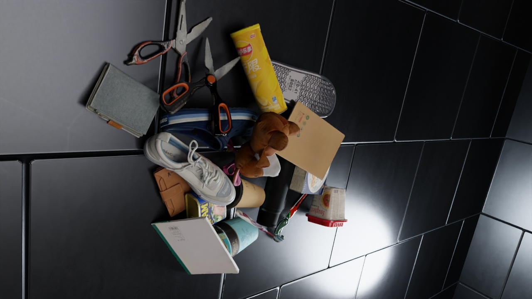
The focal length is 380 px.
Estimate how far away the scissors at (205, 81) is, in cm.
82.0
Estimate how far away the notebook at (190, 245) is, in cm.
94.1
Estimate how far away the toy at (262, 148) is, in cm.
90.7
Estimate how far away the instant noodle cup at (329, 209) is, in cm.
126.2
